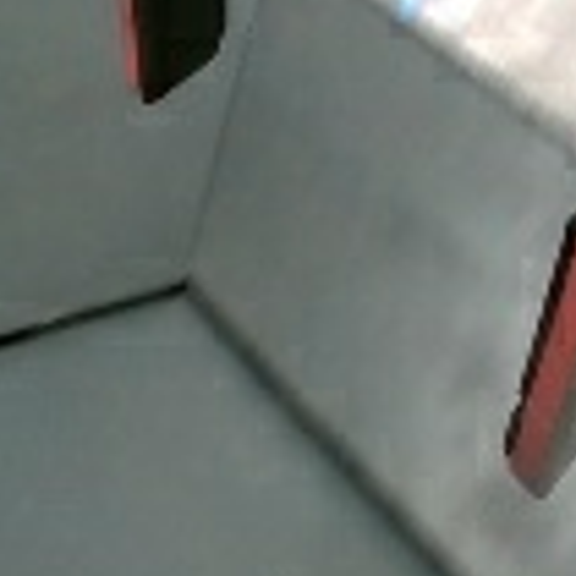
Prompt: distance from pixel column 534, row 216 to pixel column 161, row 392? Report lengths in cm. Use a full sentence.
Response: From pixel column 534, row 216 to pixel column 161, row 392 it is 23.5 centimeters.

Prompt: Is pixel column 507, row 320 more distant from the camera than 70 centimeters?
Response: No.

Prompt: Give the depth of pixel column 101, row 430 relative to the camera. Report lengths in cm. Use a full sentence.
Response: Pixel column 101, row 430 has a depth from the camera of 45.9 centimeters.

Prompt: What depth does the camera see pixel column 534, row 216 at? Report lengths in cm. Use a full sentence.
Response: Looking through the camera, pixel column 534, row 216 is about 51.9 centimeters away.

Prompt: Say how far pixel column 172, row 216 is from pixel column 41, row 52. Report lengths in cm. Reply in plain English.
Response: Straight-line distance, pixel column 172, row 216 to pixel column 41, row 52: 11.2 centimeters.

Prompt: Of pixel column 41, row 52 and pixel column 282, row 63, which one is farther from the camera? Use a full sentence.
Response: When pixel column 282, row 63 and pixel column 41, row 52 are compared by camera distance, the farther is pixel column 282, row 63.

Prompt: I'd like the distance from the camera to pixel column 161, row 392. Report lengths in cm. Use a full sentence.
Response: The z-distance from the camera to pixel column 161, row 392 is 49.7 centimeters.

Prompt: What's the z-distance of pixel column 172, row 216 from the camera? Report lengths in cm. Use a full sentence.
Response: The distance between the lens and pixel column 172, row 216 is 56.8 centimeters.

